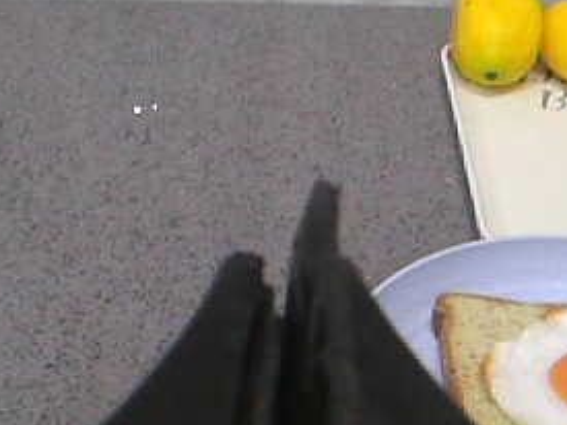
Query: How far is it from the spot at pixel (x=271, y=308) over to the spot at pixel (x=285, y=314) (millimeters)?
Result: About 9 mm, straight-line.
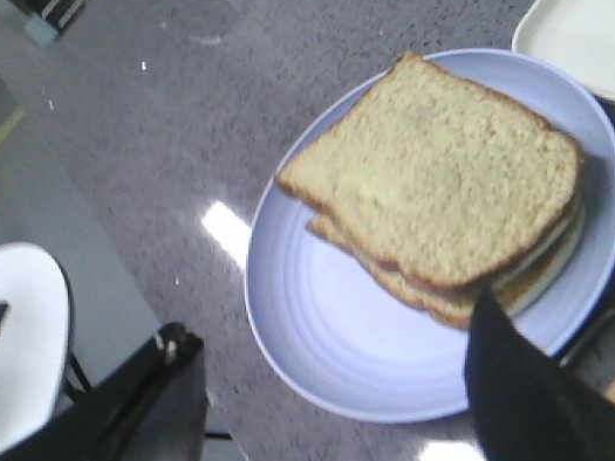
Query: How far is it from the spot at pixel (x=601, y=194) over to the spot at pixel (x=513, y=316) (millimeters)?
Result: About 69 mm, straight-line.
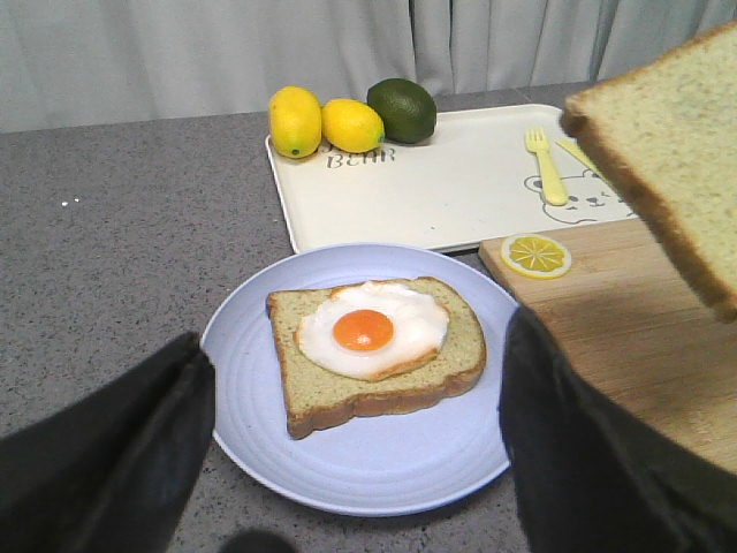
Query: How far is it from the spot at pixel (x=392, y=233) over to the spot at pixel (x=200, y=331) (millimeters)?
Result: About 193 mm, straight-line.
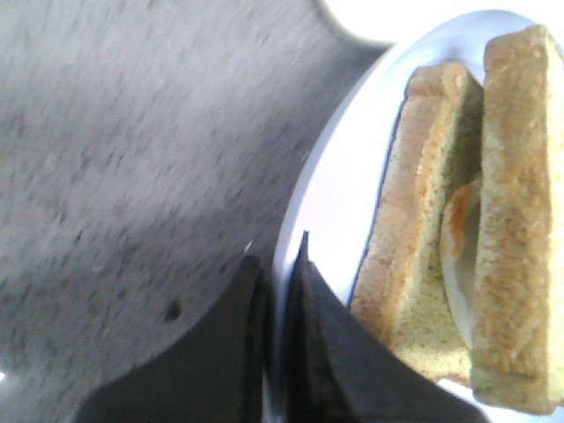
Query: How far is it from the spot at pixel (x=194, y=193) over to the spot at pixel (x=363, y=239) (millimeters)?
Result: About 76 mm, straight-line.
